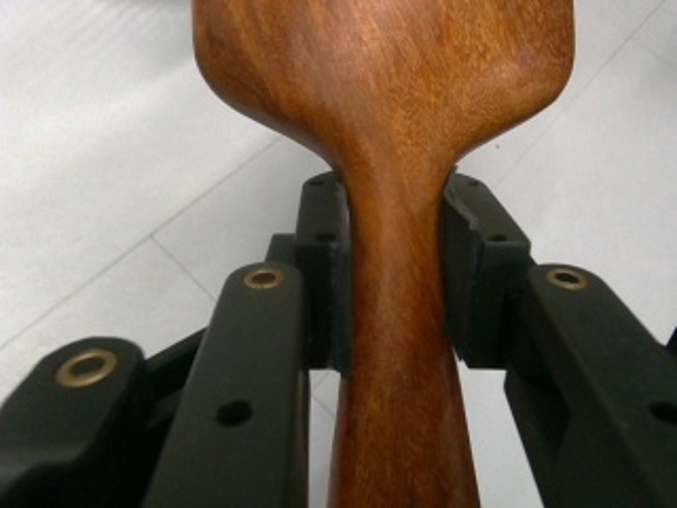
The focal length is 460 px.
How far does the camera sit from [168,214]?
0.200m

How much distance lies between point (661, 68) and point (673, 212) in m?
0.109

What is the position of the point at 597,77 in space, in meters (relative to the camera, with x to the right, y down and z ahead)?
(0.158, -0.108, 0.271)

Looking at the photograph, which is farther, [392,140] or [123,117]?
[123,117]

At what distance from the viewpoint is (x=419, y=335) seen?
8.4cm

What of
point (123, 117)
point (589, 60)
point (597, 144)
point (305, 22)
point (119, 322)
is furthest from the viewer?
point (589, 60)

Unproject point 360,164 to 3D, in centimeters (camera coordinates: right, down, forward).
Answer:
(0.4, -1.7, 8.8)

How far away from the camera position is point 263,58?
0.086 meters

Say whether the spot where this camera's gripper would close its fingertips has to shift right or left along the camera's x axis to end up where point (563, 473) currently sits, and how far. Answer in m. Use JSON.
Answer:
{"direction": "right", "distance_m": 0.021}

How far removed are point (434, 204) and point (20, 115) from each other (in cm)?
20.5

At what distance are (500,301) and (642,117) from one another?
257mm

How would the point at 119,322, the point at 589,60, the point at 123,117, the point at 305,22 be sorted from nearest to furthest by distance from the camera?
the point at 305,22 < the point at 119,322 < the point at 123,117 < the point at 589,60

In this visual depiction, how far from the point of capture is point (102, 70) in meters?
0.223

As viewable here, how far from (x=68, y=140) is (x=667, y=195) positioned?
302mm

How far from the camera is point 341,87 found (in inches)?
3.42

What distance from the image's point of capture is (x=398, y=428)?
7.9 cm

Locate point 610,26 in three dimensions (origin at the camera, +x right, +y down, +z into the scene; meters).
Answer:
(0.179, -0.150, 0.291)

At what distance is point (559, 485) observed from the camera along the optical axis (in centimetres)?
6.4

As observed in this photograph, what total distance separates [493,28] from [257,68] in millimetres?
48

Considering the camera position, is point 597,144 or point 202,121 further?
point 597,144

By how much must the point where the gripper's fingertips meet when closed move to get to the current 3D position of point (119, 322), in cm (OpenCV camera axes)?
(-9.4, 3.1, 7.3)

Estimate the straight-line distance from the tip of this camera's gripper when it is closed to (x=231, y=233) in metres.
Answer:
0.108

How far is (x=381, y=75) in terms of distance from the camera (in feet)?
0.286

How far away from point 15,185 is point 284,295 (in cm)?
18.0

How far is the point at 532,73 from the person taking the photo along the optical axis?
96 mm

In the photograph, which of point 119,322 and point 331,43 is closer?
point 331,43

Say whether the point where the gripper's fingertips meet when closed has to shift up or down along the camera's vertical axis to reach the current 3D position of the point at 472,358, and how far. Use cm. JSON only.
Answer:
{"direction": "down", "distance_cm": 2.3}
